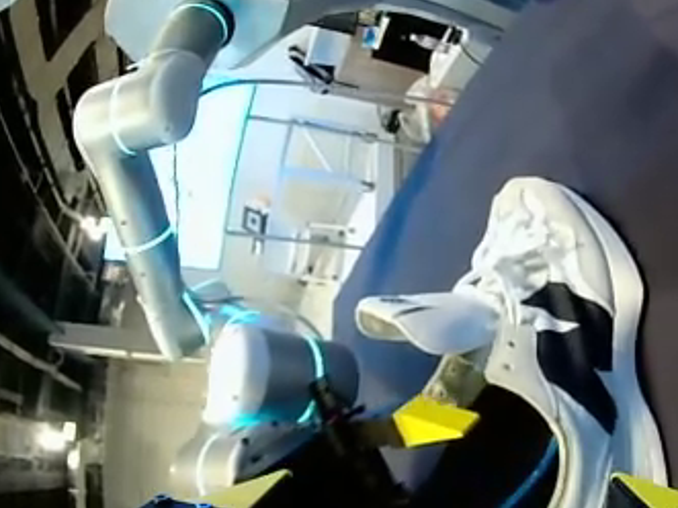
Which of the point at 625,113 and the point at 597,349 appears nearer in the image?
the point at 597,349

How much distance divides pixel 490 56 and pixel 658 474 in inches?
20.19

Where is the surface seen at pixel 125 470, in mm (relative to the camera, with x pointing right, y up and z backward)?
(-4175, -3614, -6572)

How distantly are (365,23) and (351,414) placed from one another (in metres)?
2.92

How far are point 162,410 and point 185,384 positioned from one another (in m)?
0.67

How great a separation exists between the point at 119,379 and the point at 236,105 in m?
6.61

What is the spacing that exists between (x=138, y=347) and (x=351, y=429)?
298.68 inches

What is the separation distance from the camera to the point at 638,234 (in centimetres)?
23.8

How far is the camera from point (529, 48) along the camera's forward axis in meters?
0.41

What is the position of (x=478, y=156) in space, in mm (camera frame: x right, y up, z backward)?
(161, 120, -493)

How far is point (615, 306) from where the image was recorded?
0.22m

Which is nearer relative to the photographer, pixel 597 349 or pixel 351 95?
pixel 597 349

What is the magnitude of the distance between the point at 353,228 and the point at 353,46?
5.364 feet

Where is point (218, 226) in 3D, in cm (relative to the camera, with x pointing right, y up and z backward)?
(-61.2, 14.9, -212.5)

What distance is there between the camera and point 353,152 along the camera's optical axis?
12.062 feet

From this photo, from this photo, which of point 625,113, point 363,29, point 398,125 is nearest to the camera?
point 625,113

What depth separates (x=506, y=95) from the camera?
447mm

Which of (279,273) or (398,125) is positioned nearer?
(398,125)

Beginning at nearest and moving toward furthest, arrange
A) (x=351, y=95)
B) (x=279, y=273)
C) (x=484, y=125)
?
(x=484, y=125) < (x=351, y=95) < (x=279, y=273)

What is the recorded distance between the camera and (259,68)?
334.4 centimetres

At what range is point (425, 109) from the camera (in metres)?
2.45

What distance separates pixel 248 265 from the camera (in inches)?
184.80

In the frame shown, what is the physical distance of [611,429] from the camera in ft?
0.61
